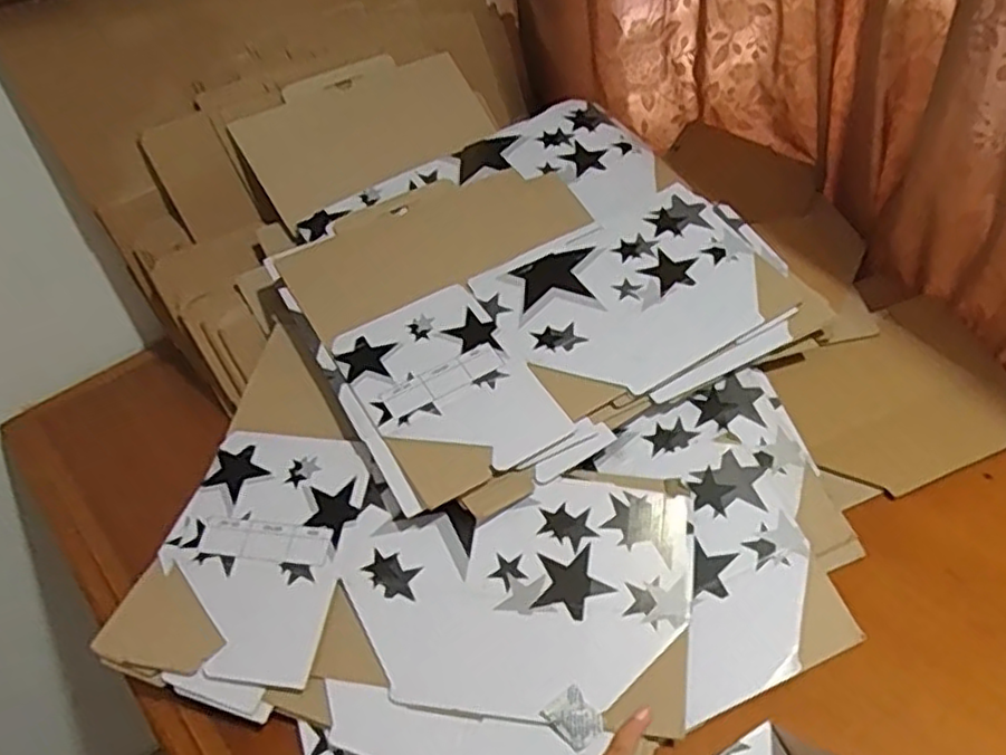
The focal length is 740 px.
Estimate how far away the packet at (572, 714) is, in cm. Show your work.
Edges: (556, 699), (593, 742)
Actual size ≈ 4.1 cm
Size in pixels = √((593 − 556)² + (742 − 699)²) = 57 px
Distance from the camera = focal length × actual size ÷ size in pixels = 740 × 4.1 ÷ 57 = 53.2 cm
